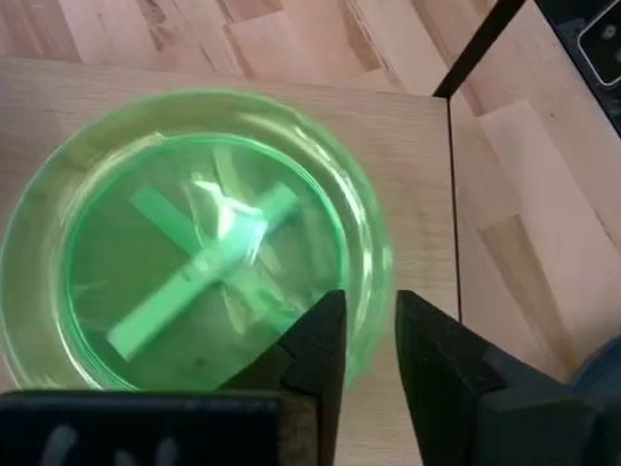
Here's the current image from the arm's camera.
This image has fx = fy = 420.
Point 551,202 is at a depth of 0.271 m.
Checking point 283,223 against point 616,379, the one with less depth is point 283,223.
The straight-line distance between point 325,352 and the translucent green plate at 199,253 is 0.140 m.
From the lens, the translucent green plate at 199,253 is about 0.199 m away.
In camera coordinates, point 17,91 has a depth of 0.214 m.
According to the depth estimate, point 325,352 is 0.070 m from the camera.
